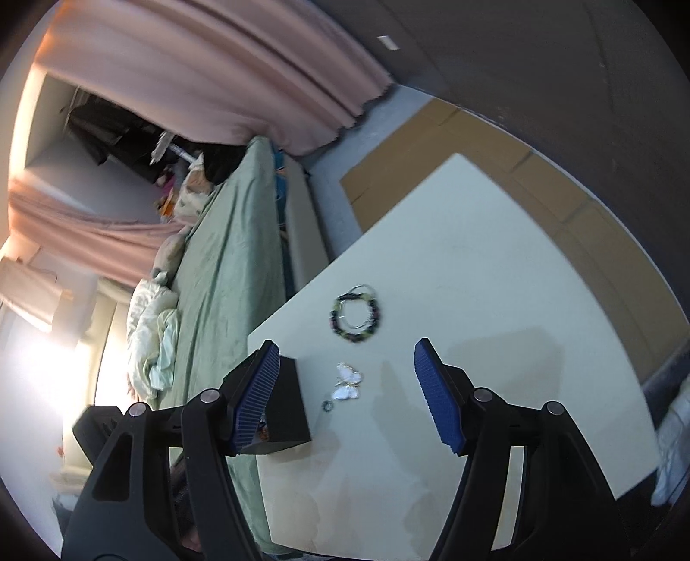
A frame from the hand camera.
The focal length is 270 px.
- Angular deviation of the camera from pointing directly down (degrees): 50
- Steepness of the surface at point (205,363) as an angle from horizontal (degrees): 2
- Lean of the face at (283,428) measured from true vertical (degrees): 2
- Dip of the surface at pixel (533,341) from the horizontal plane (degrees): 0
